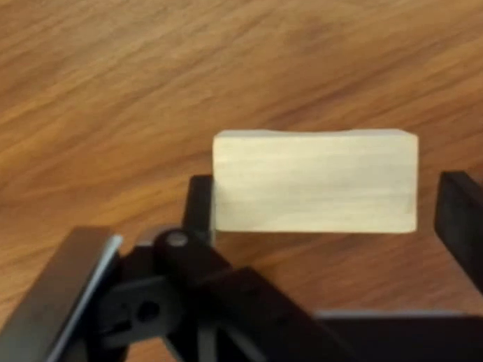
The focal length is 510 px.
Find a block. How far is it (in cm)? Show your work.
Pixel: (301, 182)
Opposite edges: (214, 180), (416, 180)
Span in the image = 416 - 214 = 202 px
Real span: about 5.8 cm
Distance from the camera = focal length * real span / span in the image = 510 * 5.8 / 202 = 14.6 cm
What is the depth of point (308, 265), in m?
0.192
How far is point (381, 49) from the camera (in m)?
0.181
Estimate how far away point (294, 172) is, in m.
0.148
